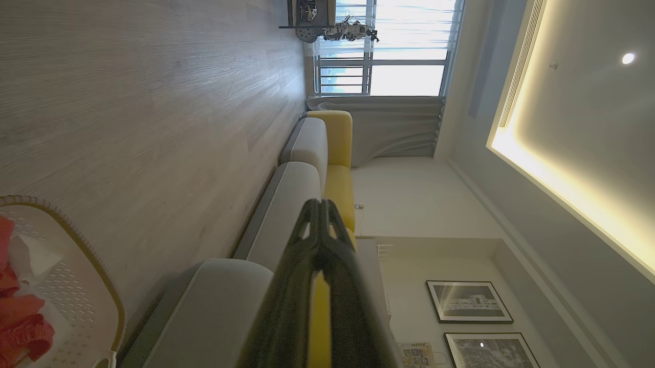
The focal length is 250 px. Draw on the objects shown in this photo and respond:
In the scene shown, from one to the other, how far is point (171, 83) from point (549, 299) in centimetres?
303.3

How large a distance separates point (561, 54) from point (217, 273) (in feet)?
11.91

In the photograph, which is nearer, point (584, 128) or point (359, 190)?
point (584, 128)

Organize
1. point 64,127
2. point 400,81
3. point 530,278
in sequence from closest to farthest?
1. point 64,127
2. point 530,278
3. point 400,81

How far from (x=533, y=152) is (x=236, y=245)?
3339 mm

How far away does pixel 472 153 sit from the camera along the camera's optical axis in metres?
3.70

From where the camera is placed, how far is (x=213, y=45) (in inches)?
39.16

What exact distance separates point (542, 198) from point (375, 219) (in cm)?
174.2

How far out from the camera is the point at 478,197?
3.28 m

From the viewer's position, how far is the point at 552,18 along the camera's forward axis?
252.8 cm

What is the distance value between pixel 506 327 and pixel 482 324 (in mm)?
207

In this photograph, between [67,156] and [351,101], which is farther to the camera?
[351,101]

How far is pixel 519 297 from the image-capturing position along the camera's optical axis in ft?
7.62

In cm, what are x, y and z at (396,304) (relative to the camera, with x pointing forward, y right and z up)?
(223.9, 65.1, -116.7)

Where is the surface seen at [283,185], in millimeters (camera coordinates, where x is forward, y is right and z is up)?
(1613, -271, -60)

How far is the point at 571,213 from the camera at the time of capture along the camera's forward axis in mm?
2113

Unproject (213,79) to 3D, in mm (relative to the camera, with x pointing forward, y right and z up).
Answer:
(1006, -452, 393)

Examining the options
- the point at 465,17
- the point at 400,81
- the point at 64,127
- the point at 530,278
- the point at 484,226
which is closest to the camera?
the point at 64,127

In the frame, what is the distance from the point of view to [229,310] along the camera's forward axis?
1.940 ft

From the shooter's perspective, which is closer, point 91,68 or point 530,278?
point 91,68

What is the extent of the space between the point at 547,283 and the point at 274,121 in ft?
9.23

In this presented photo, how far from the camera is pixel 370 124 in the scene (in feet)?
13.02

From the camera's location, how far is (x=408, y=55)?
146.36 inches
